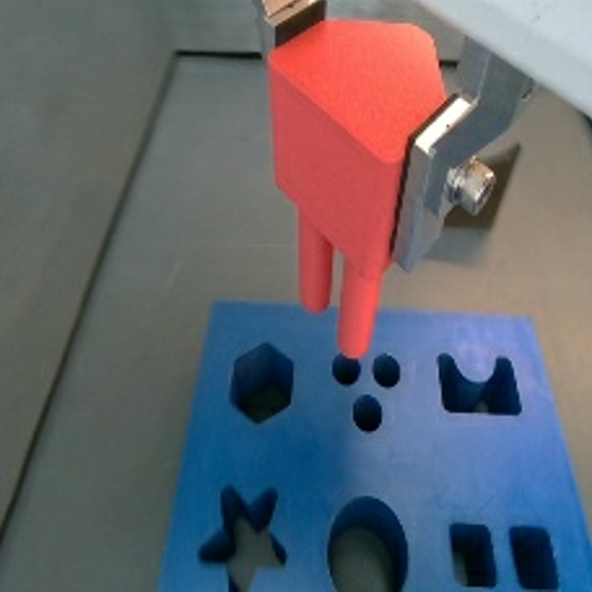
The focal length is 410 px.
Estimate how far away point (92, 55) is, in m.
0.42
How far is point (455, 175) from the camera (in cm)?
10.9
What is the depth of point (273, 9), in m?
0.13
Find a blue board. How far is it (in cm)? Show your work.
Location: (445, 442)
Endpoints: (188, 447), (564, 447)
Size in the image = 564 - 188 = 376 px
Physical size ~ 22.6 cm
Distance from the camera = focal length * physical size / size in the image = 410 * 22.6 / 376 = 24.6 cm
